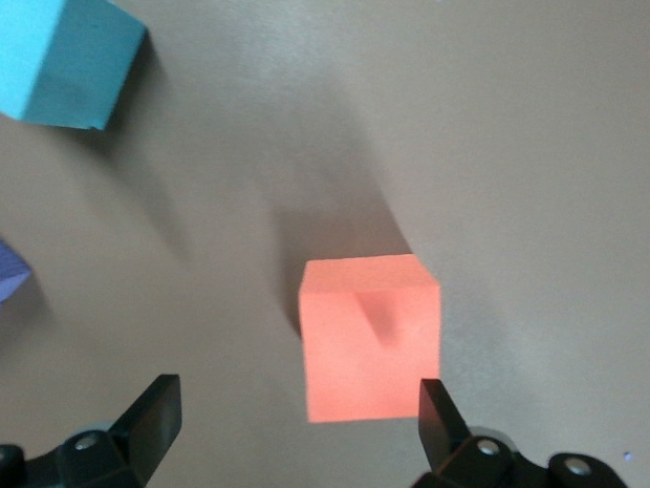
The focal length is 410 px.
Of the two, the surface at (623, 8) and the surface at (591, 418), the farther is the surface at (591, 418).
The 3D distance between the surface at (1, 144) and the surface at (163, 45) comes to 10.4 cm.
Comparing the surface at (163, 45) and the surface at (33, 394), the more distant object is the surface at (33, 394).
